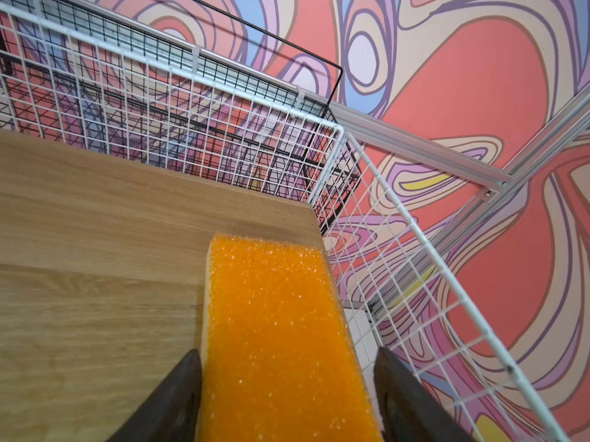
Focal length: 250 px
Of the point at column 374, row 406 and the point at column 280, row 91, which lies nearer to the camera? point at column 374, row 406
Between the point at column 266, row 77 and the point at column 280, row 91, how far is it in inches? 0.9
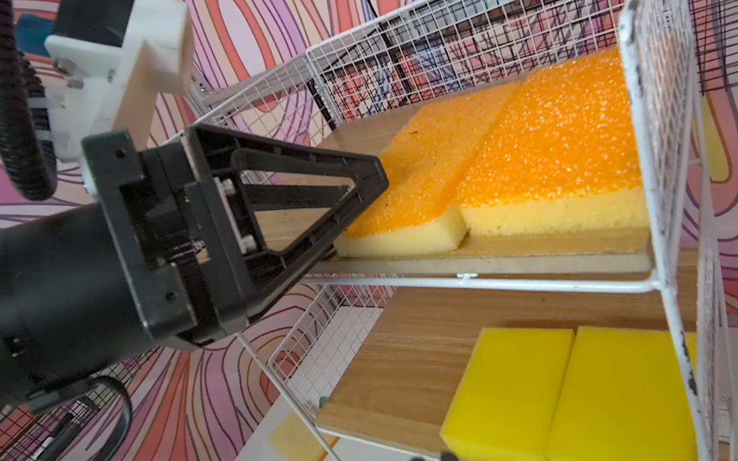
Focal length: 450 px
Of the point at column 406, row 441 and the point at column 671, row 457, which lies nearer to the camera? point at column 671, row 457
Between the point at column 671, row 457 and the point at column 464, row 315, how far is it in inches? 8.3
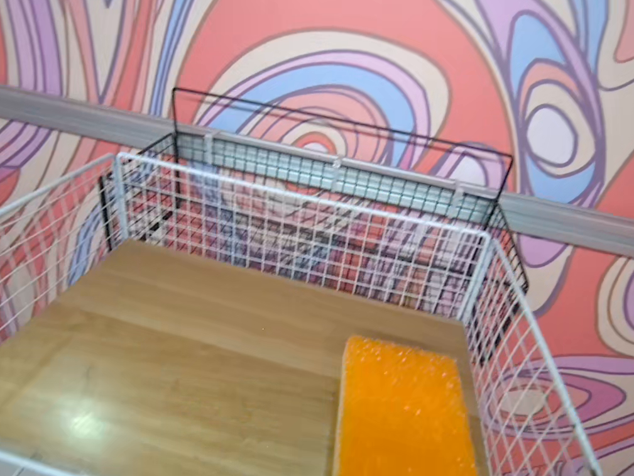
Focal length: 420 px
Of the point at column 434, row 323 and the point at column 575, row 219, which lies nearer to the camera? point at column 434, row 323
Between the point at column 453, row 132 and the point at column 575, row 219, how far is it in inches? 6.0
